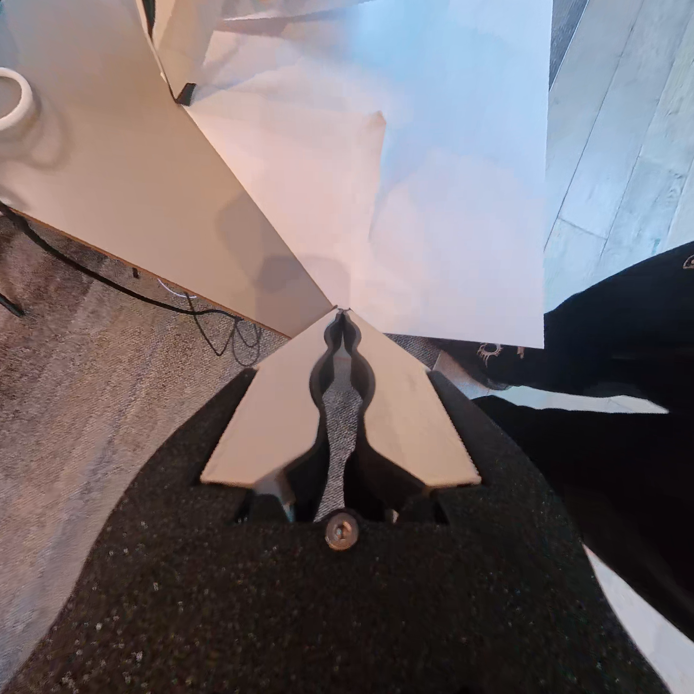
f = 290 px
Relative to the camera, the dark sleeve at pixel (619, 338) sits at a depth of 0.33m.
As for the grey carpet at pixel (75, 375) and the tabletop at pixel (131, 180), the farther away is the grey carpet.
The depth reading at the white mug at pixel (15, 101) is 0.15m.
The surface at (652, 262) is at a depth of 0.32m.
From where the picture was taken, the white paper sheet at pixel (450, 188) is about 0.16m away.
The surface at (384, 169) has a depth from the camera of 0.16m.
